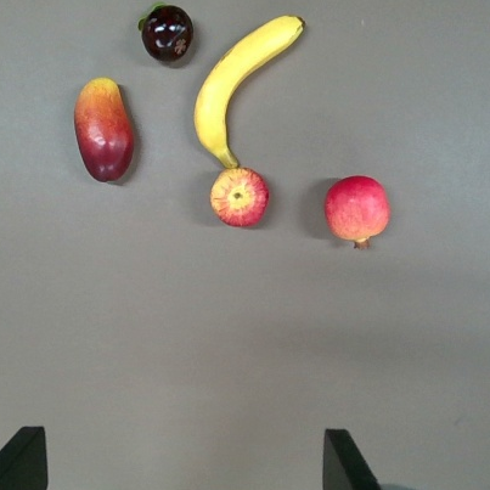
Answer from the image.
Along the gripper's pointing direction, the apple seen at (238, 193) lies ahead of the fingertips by 399 mm.
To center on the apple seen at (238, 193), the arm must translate right.
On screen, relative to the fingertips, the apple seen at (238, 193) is higher.
